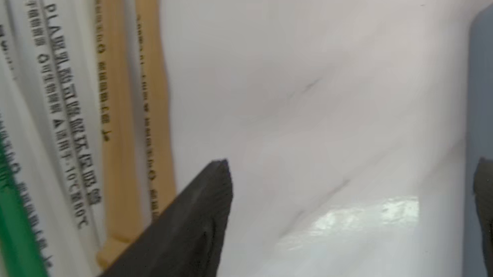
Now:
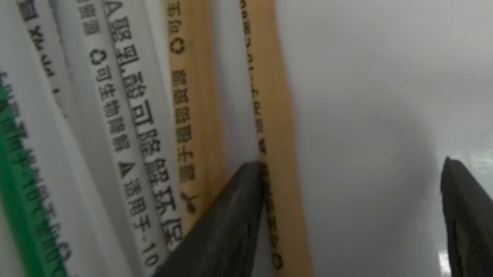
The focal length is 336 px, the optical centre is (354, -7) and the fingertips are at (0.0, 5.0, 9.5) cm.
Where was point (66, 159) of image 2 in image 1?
[18, 117]
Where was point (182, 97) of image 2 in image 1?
[103, 76]
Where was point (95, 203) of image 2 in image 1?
[37, 142]
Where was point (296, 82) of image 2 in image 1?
[171, 70]
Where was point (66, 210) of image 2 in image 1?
[18, 145]
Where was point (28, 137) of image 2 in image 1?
out of view
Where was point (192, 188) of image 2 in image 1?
[107, 127]
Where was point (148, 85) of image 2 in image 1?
[74, 75]
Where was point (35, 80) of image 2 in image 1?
[2, 72]
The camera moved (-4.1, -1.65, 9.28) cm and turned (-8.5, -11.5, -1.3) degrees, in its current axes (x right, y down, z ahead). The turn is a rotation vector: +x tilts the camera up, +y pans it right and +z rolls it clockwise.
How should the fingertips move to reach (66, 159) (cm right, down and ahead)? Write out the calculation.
Same point in image 1: (18, 117)
Lens distortion: small
With the camera's turn undone = (18, 117) rotated by (8.5, 11.5, 1.3) degrees = (139, 43)
Shift in y = 43 - 159 = -116 px
Pixels from centre = 43 - (-7) = 50 px
Depth = (focal length · move down - pixels from centre · move ahead) / shift = (336 · (-1.65) - 50 · 9.28) / (-116) = (-554.4 - 464) / (-116) = -1018.4 / (-116) = 8.8 cm
Right of the camera ≈ -7.6 cm
Down from the camera ≈ 4.1 cm
From the fingertips = (right, down, depth) - fingertips = (-7.6, 4.1, 8.8) - (0.0, 5.0, 9.5) = (-7.6, -0.9, -0.7) cm
If I closed now, would that point be between the fingertips? no
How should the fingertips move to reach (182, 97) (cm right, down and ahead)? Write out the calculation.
Same point in image 1: (103, 76)
Lens distortion: small
With the camera's turn undone = (103, 76) rotated by (8.5, 11.5, 1.3) degrees = (199, 14)
Shift in y = 14 - 97 = -83 px
Pixels from centre = 14 - (-7) = 21 px
Depth = (focal length · move down - pixels from centre · move ahead) / shift = (336 · (-1.65) - 21 · 9.28) / (-83) = (-554.4 - 194.88) / (-83) = -749.28 / (-83) = 9.0 cm
Right of the camera ≈ -4.6 cm
Down from the camera ≈ 2.6 cm
From the fingertips = (right, down, depth) - fingertips = (-4.6, 2.6, 9.0) - (0.0, 5.0, 9.5) = (-4.6, -2.4, -0.5) cm
If I closed now, would that point be between the fingertips? no
